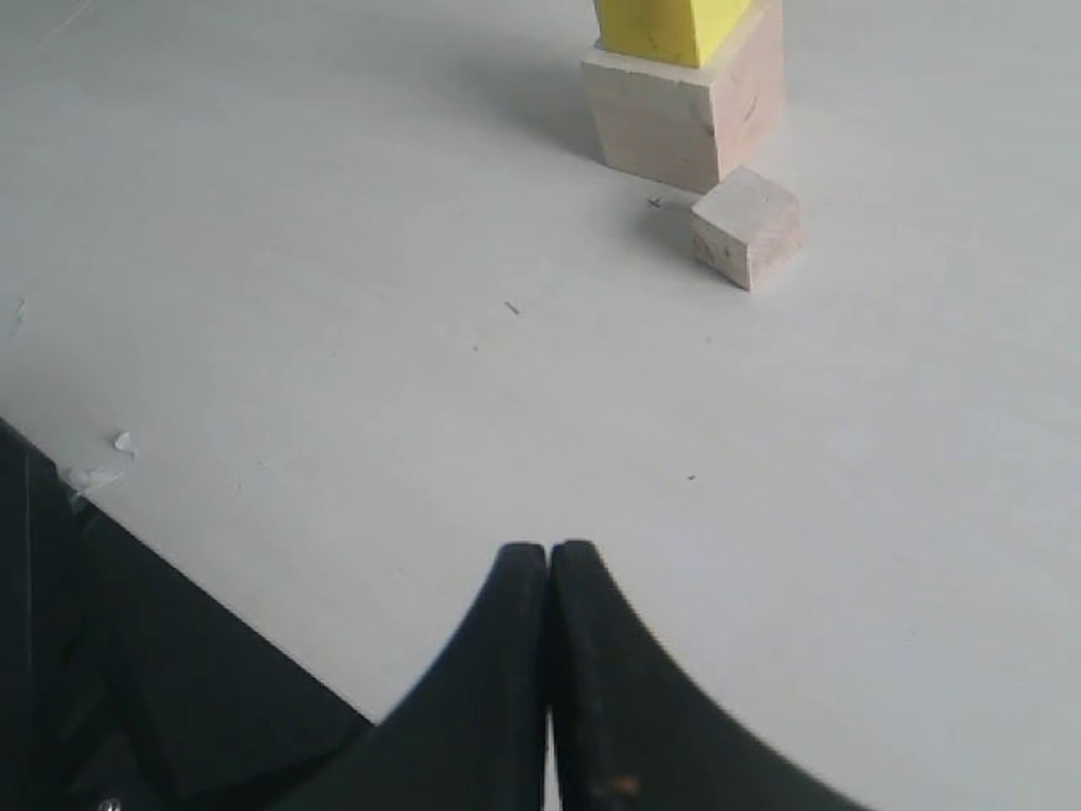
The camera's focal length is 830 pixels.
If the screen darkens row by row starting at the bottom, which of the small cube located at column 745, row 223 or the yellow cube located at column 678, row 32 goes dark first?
The small cube.
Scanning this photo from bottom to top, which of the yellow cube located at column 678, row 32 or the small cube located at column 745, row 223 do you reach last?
The yellow cube.
